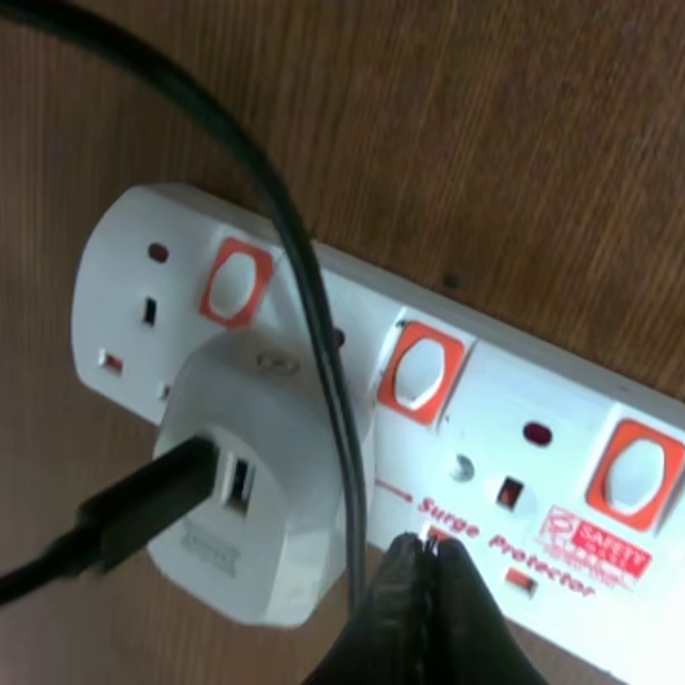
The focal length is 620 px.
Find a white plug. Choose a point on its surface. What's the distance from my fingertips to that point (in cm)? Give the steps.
Where the fingertips would meet: pixel (432, 567), depth ≈ 9.5 cm
White plug: pixel (252, 552), depth ≈ 13.5 cm
Ahead = object depth - fingertip depth = 13.5 - 9.5 = 4.0 cm
Right of the fingertips ≈ -4.0 cm
Down from the fingertips ≈ 1.2 cm
Total distance = √(ahead² + right² + down²) = √(4.0² + (-4.0)² + 1.2²) = 5.8 cm
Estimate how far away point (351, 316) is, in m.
0.152
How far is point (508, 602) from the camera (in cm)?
15.6
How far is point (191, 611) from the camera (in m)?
0.244
